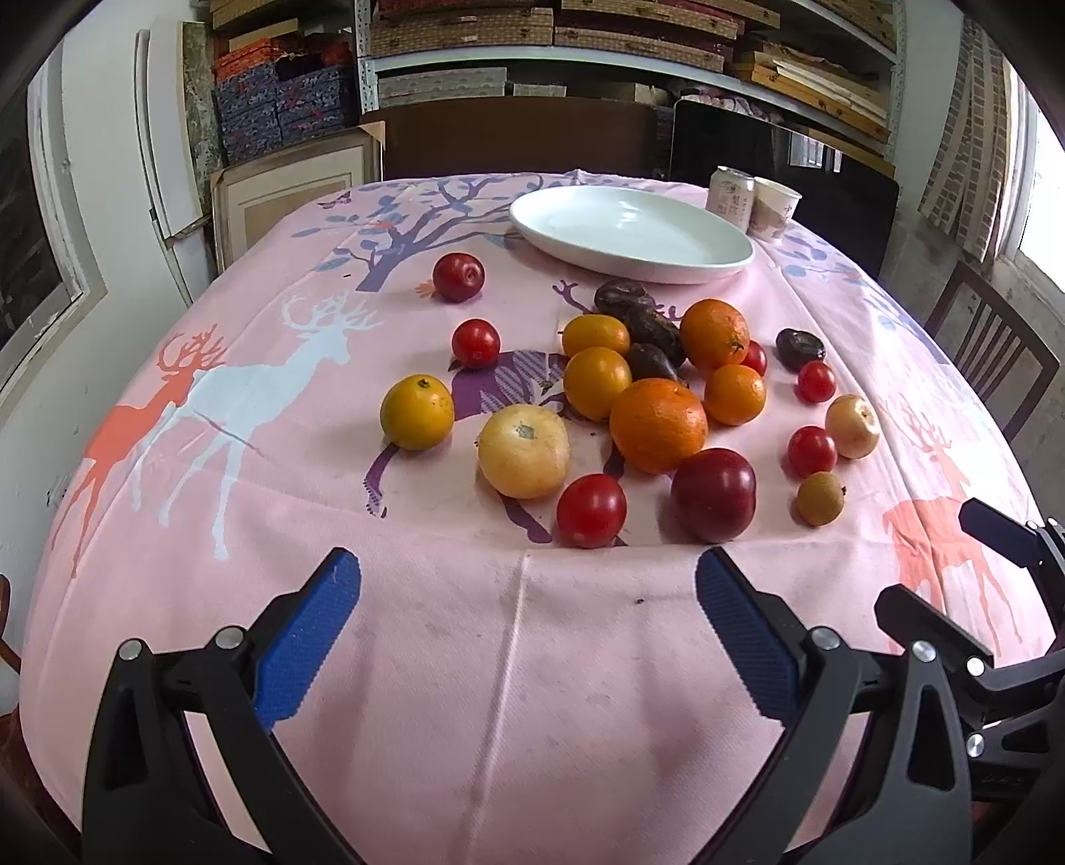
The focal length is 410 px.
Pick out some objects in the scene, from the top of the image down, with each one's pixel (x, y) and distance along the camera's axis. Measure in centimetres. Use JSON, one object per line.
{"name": "beverage can", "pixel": [731, 193], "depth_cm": 41.1}
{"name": "paper cup", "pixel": [775, 203], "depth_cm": 40.3}
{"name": "white oval plate", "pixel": [632, 233], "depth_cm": 40.4}
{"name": "red tomato", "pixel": [457, 277], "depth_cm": 28.1}
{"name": "orange fruit", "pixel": [583, 332], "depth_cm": 22.7}
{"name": "orange fruit", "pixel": [714, 335], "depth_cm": 21.1}
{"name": "red tomato", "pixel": [476, 343], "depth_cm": 23.1}
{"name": "red tomato", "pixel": [755, 358], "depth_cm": 23.1}
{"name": "small brown kiwi", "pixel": [644, 360], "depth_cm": 20.7}
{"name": "orange fruit", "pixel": [596, 376], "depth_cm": 20.0}
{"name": "red tomato", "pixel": [816, 380], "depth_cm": 22.5}
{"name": "orange fruit", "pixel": [734, 394], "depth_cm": 20.1}
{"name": "pale yellow round fruit", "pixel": [417, 413], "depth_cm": 18.2}
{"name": "orange fruit", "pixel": [655, 424], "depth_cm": 17.1}
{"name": "pale yellow round fruit", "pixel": [853, 424], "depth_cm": 18.6}
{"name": "red tomato", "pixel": [810, 450], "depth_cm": 18.2}
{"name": "pale yellow round fruit", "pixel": [524, 452], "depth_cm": 16.8}
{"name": "red tomato", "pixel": [591, 512], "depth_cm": 15.7}

